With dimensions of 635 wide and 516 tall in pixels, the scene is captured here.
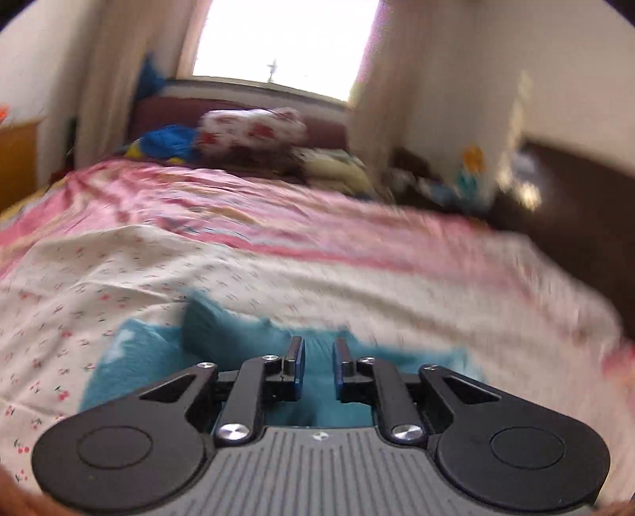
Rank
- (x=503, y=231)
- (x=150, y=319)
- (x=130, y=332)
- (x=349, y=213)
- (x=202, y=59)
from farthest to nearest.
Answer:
(x=202, y=59), (x=503, y=231), (x=349, y=213), (x=150, y=319), (x=130, y=332)

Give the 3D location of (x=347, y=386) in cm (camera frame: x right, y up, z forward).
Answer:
(1.0, -3.9, 10.1)

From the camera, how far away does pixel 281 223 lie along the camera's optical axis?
28.05 inches

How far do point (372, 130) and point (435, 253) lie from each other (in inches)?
59.65

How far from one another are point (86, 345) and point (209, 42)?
251.7 cm

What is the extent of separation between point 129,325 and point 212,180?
79.5 centimetres

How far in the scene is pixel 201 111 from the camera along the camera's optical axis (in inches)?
66.88

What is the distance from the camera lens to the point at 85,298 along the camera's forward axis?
28.8 cm

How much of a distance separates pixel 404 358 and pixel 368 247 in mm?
402

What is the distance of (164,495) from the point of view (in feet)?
0.118

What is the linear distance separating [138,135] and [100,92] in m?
0.488

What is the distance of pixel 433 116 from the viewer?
6.802ft

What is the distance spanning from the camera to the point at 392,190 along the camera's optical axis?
207.4 cm

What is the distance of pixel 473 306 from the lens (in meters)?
0.595

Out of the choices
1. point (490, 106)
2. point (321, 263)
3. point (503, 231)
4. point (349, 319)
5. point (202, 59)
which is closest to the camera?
point (349, 319)

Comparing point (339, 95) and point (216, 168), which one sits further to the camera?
point (339, 95)

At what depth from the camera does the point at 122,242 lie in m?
0.403

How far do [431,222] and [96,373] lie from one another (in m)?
1.180

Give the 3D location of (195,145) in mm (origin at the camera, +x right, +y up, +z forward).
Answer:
(-699, 728, 1440)

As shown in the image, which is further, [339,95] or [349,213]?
[339,95]

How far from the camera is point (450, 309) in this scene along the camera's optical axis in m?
0.554

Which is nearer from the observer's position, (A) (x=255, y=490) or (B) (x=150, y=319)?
(A) (x=255, y=490)

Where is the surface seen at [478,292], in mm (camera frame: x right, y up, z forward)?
(402, -43, 672)
